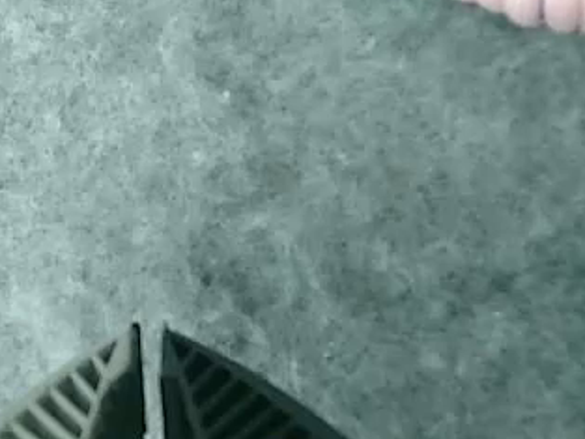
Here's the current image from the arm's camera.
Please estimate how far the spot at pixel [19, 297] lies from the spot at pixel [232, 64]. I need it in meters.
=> Approx. 0.061 meters.
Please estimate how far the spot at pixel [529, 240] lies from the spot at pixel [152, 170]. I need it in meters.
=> Approx. 0.068 meters.
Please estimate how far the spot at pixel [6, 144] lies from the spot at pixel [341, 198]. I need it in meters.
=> Approx. 0.070 meters.
